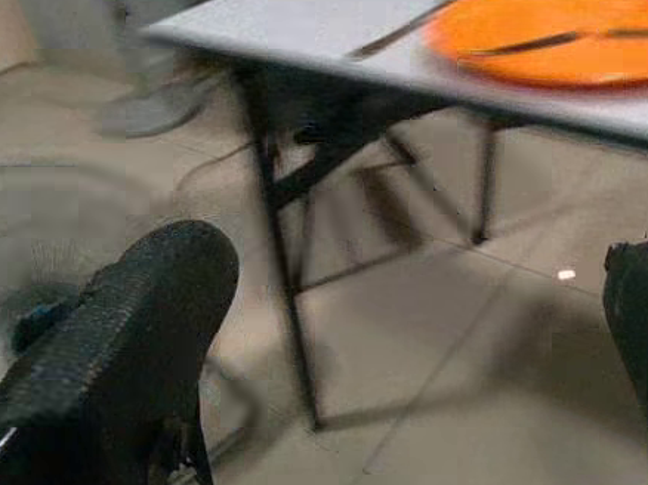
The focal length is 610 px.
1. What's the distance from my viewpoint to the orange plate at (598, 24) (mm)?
437 mm
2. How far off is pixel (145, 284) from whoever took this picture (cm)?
7.2 cm
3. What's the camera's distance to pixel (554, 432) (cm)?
92.7 cm
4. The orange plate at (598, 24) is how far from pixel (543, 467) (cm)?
68.5 cm
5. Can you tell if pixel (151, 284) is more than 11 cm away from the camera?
No
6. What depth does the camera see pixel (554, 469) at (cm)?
88.6 cm
